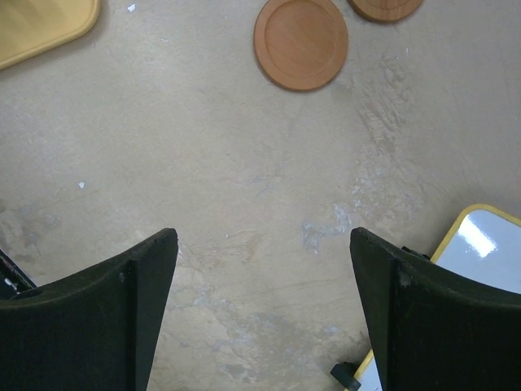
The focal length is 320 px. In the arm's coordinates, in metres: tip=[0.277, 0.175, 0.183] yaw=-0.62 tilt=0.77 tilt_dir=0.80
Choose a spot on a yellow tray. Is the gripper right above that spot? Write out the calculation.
Yellow tray: pixel (35, 26)
Spot straight below the gripper: (240, 192)
Offset right in the picture: about -0.173 m
Offset up in the picture: about 0.146 m
Picture right, in the arm's axes = (cos(yaw), sin(yaw)) = (cos(-0.62), sin(-0.62)) = (0.814, -0.581)
Picture up, in the arm's axes = (-sin(yaw), cos(yaw)) = (0.581, 0.814)
Move = offset right * picture right + offset up * picture up = -0.173 * (0.814, -0.581) + 0.146 * (0.581, 0.814) = (-0.056, 0.219) m
Target = tip + move = (0.277, 0.175) + (-0.056, 0.219) = (0.221, 0.394) m
Length of the move = sqrt((-0.056)^2 + 0.219^2) = 0.226 m
Lined up (within 0.02 m)? 0.226 >= 0.02, so no
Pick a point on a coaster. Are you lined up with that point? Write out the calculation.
Coaster: pixel (299, 34)
Spot straight below the gripper: (240, 192)
Offset right in the picture: about 0.056 m
Offset up in the picture: about 0.147 m
Picture right, in the arm's axes = (cos(yaw), sin(yaw)) = (cos(-0.62), sin(-0.62)) = (0.814, -0.581)
Picture up, in the arm's axes = (-sin(yaw), cos(yaw)) = (0.581, 0.814)
Move = offset right * picture right + offset up * picture up = 0.056 * (0.814, -0.581) + 0.147 * (0.581, 0.814) = (0.131, 0.087) m
Target = tip + move = (0.277, 0.175) + (0.131, 0.087) = (0.408, 0.262) m
Length of the move = sqrt(0.131^2 + 0.087^2) = 0.157 m
Lined up (within 0.02 m)? 0.157 >= 0.02, so no
